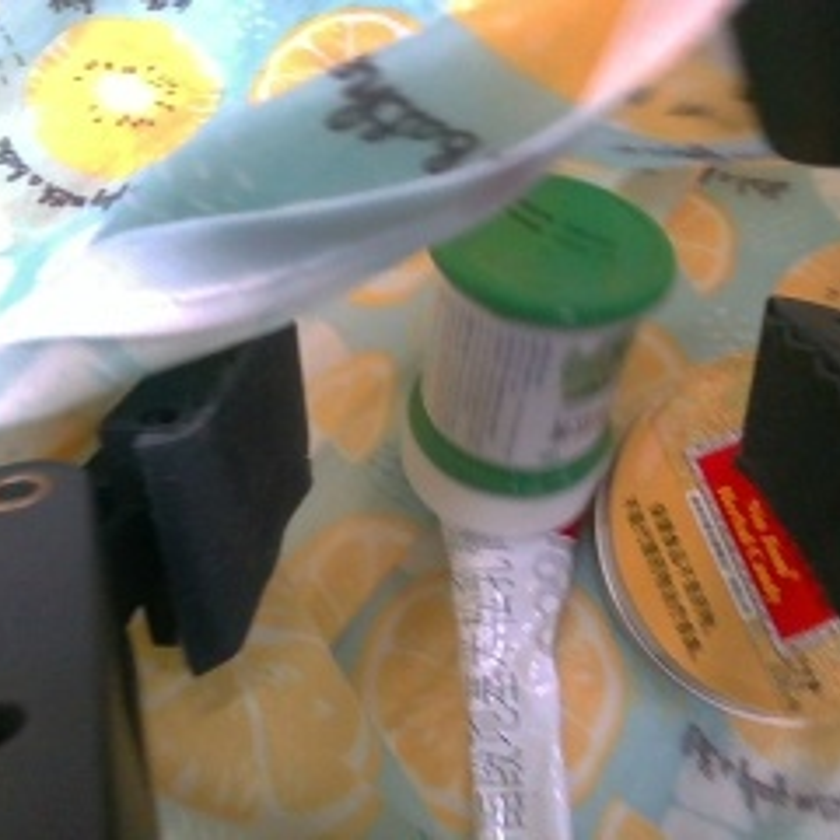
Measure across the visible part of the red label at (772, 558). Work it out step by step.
Actual span ≈ 3.7 cm
Opposite edges: (718, 449), (808, 630)
Apparent span = √((808 - 718)² + (630 - 449)²) = 202 px
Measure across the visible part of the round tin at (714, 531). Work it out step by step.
Actual span ≈ 6.4 cm
Opposite edges: (642, 419), (838, 722)
Apparent span = √((838 - 642)² + (722 - 419)²) = 361 px
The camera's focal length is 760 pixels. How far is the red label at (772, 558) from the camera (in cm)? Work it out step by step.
Distance from the camera = focal length × actual span / apparent span = 760 × 3.7 / 202 = 13.9 cm
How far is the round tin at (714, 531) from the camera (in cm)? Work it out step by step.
Distance from the camera = focal length × actual span / apparent span = 760 × 6.4 / 361 = 13.5 cm
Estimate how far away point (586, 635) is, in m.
0.155
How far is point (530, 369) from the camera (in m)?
0.121
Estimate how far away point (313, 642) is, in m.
0.151
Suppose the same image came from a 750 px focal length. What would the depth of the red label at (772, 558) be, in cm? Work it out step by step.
Distance from the camera = focal length × actual span / apparent span = 750 × 3.7 / 202 = 13.7 cm
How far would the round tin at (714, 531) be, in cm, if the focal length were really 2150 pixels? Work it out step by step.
Distance from the camera = focal length × actual span / apparent span = 2150 × 6.4 / 361 = 38.1 cm
